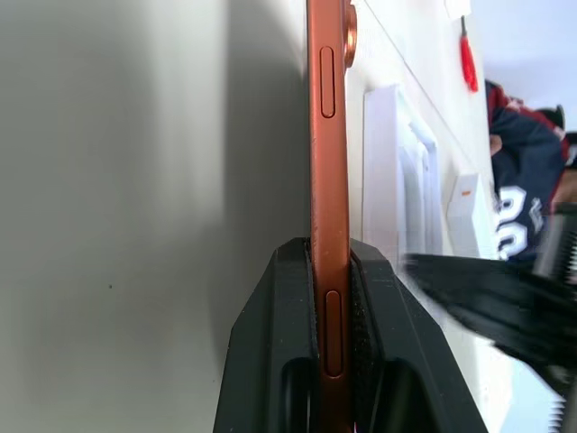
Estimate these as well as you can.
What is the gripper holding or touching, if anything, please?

It appears to be holding a slim orange-copper device, seen edge-on, that looks like a smartphone.

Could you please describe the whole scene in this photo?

A dark gripper is in the foreground, with a slim orange-copper object seen edge-on between its fingers, above a pale, smooth surface. To the right are an open white box and another small white item. A person in a dark navy top with white lettering or numbers is partly visible at the right edge, and a small red tassel-like item is near the top.

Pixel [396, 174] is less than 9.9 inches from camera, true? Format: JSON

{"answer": true}

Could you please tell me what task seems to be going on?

The gripper seems to be handling a phone-like device near an open white box, though whether it is being taken out or put away isn't clear.

